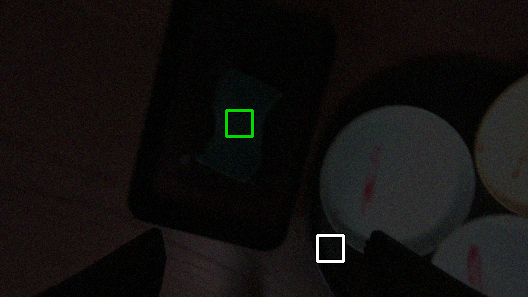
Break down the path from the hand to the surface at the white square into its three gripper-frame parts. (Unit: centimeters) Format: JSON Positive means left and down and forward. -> {"left_cm": -8.3, "down_cm": 19.1, "forward_cm": 17.9}
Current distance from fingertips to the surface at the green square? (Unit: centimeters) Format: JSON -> {"value_cm": 22.4}
